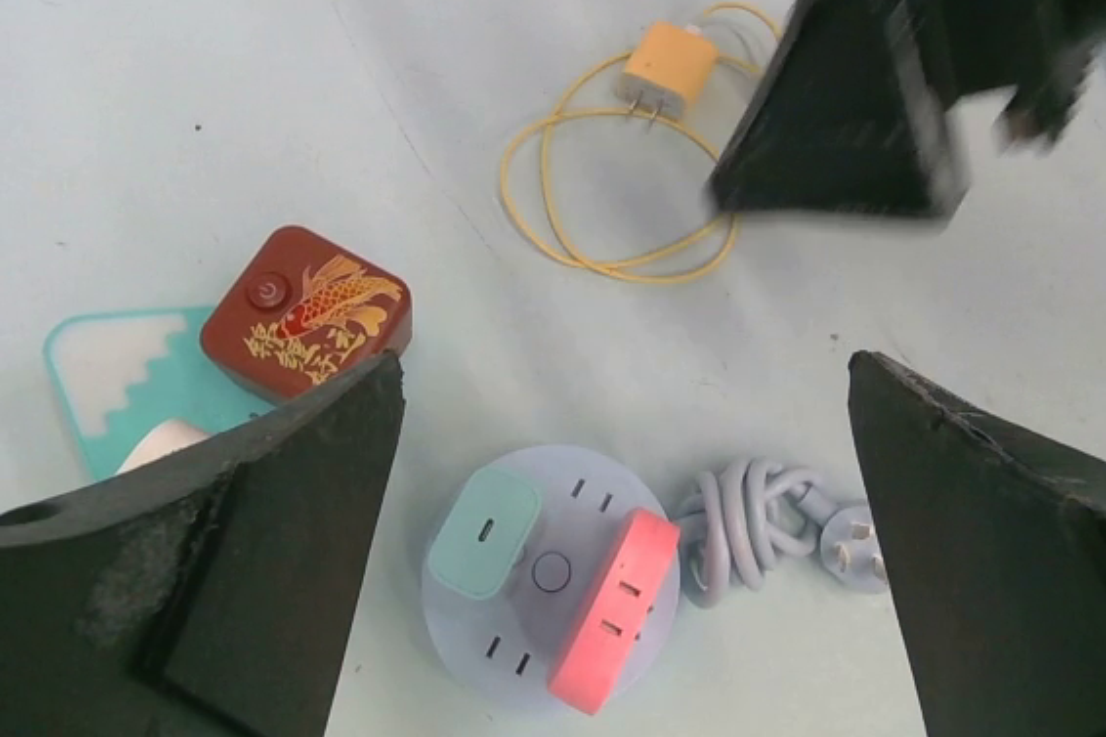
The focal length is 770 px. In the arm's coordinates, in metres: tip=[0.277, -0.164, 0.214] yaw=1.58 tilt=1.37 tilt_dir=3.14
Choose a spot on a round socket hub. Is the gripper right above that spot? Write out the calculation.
Round socket hub: at (550, 575)
Where the gripper would land: (596, 532)
Offset right in the picture ~ -0.018 m
Offset up in the picture ~ -0.017 m
Picture right, in the arm's axes = (cos(yaw), sin(yaw)) = (cos(1.58), sin(1.58)) = (-0.009, 1.000)
Picture up, in the arm's axes = (-sin(yaw), cos(yaw)) = (-1.000, -0.009)
Move = offset right * picture right + offset up * picture up = -0.018 * (-0.009, 1.000) + (-0.017) * (-1.000, -0.009) = (0.017, -0.018) m
Goal = tip + move = (0.277, -0.164) + (0.017, -0.018) = (0.294, -0.182) m
Distance to move = sqrt(0.017**2 + (-0.018)**2) = 0.025 m
Lined up (within 0.02 m)? 0.025 >= 0.02, so no
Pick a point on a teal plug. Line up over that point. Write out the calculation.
Teal plug: at (483, 530)
Where the gripper would land: (596, 532)
Offset right in the picture ~ -0.040 m
Offset up in the picture ~ -0.008 m
Picture right, in the arm's axes = (cos(yaw), sin(yaw)) = (cos(1.58), sin(1.58)) = (-0.009, 1.000)
Picture up, in the arm's axes = (-sin(yaw), cos(yaw)) = (-1.000, -0.009)
Move = offset right * picture right + offset up * picture up = -0.040 * (-0.009, 1.000) + (-0.008) * (-1.000, -0.009) = (0.008, -0.040) m
Goal = tip + move = (0.277, -0.164) + (0.008, -0.040) = (0.285, -0.204) m
Distance to move = sqrt(0.008**2 + (-0.040)**2) = 0.041 m
Lined up already (within 0.02 m)? 0.041 >= 0.02, so no
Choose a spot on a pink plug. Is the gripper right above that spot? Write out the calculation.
Pink plug: at (616, 618)
Where the gripper would land: (596, 532)
Offset right in the picture ~ 0.005 m
Offset up in the picture ~ -0.036 m
Picture right, in the arm's axes = (cos(yaw), sin(yaw)) = (cos(1.58), sin(1.58)) = (-0.009, 1.000)
Picture up, in the arm's axes = (-sin(yaw), cos(yaw)) = (-1.000, -0.009)
Move = offset right * picture right + offset up * picture up = 0.005 * (-0.009, 1.000) + (-0.036) * (-1.000, -0.009) = (0.036, 0.005) m
Goal = tip + move = (0.277, -0.164) + (0.036, 0.005) = (0.313, -0.159) m
Distance to move = sqrt(0.036**2 + 0.005**2) = 0.036 m
Lined up (within 0.02 m)? 0.036 >= 0.02, so no
